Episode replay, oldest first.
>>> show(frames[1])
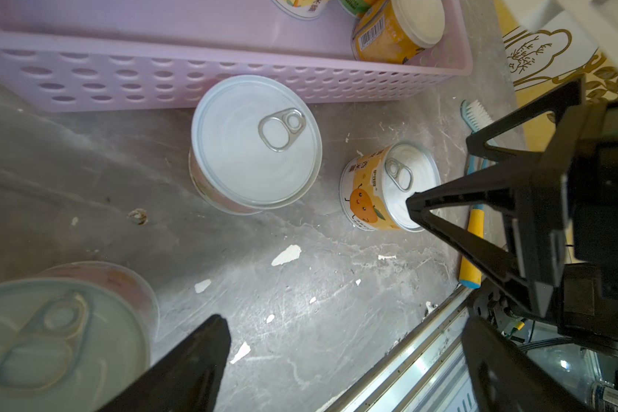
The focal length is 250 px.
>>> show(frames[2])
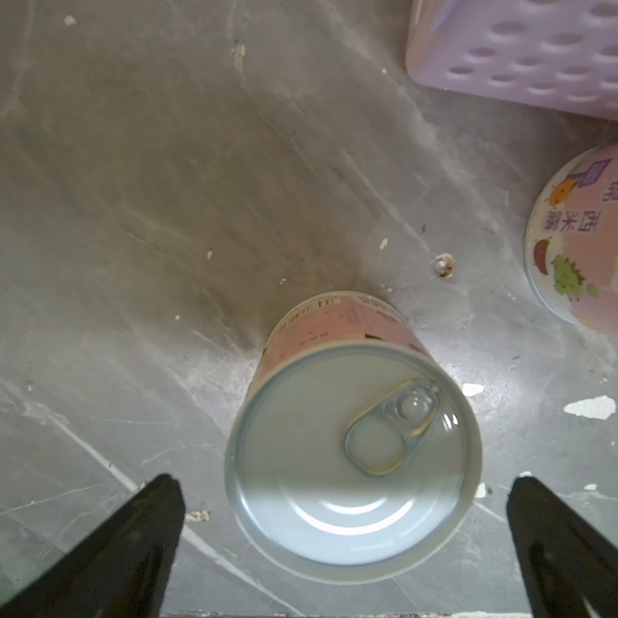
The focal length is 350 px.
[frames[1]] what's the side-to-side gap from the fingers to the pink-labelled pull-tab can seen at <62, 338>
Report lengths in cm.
10.8 cm left, more or less.
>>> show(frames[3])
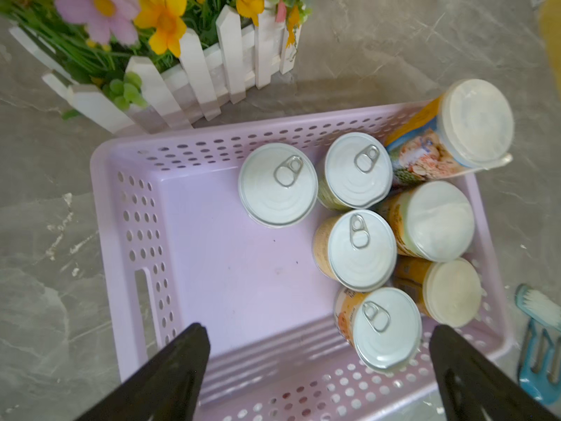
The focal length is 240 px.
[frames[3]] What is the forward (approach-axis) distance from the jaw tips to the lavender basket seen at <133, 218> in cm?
10.6 cm forward.
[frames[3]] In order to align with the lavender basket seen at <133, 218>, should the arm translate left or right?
I'm going with left.
